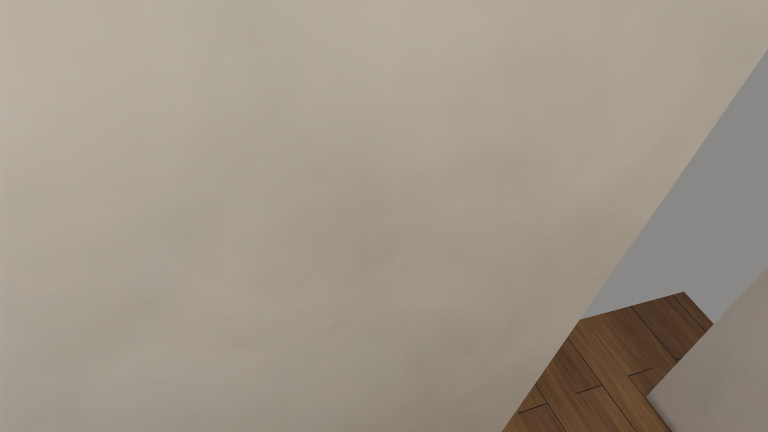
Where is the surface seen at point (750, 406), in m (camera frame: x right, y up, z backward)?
(1.221, -0.635, -2.088)

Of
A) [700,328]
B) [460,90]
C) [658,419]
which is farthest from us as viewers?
[700,328]

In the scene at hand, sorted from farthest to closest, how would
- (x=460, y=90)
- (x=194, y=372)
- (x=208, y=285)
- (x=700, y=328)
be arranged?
(x=700, y=328)
(x=194, y=372)
(x=208, y=285)
(x=460, y=90)

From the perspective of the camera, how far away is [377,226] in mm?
933

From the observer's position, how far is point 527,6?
754mm

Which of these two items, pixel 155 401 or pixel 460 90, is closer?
pixel 460 90

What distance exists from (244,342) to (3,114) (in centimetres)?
52.9

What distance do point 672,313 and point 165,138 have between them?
2.747m

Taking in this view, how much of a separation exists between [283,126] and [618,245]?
2.819 ft

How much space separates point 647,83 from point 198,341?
2.592ft

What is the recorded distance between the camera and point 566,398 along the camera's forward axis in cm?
239.4

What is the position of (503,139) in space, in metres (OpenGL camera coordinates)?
(0.174, 0.111, -0.912)

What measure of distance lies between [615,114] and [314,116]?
0.509 metres

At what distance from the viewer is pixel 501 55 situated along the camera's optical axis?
793 millimetres

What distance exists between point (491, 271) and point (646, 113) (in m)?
0.383

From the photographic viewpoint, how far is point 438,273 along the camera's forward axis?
109.7 centimetres

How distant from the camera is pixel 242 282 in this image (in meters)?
0.896

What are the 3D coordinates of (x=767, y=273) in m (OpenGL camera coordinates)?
(1.209, -0.181, -1.976)

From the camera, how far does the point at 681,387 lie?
232.6cm

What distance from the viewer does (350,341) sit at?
1.136 metres

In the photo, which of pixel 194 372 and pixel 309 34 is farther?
pixel 194 372

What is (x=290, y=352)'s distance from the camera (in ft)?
3.540

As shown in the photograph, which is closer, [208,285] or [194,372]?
[208,285]
